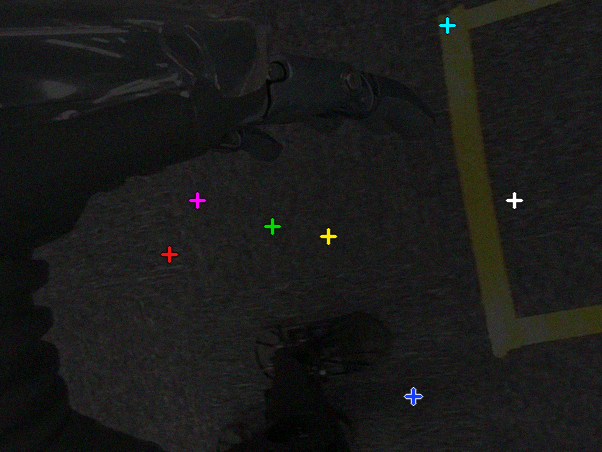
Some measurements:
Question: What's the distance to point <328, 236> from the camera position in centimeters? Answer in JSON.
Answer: {"estimate_cm": 49.7}

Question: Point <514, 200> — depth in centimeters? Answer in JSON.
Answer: {"estimate_cm": 43.9}

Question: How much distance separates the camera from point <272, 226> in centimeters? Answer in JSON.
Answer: {"estimate_cm": 51.2}

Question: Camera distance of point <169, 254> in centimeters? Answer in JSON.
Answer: {"estimate_cm": 55.3}

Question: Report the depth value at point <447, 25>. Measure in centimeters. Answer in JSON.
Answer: {"estimate_cm": 43.0}

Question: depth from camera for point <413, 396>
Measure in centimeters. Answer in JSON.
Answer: {"estimate_cm": 50.0}

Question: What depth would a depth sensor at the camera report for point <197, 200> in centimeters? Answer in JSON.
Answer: {"estimate_cm": 53.2}

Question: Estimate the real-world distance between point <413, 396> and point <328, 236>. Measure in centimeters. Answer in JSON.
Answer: {"estimate_cm": 22.8}

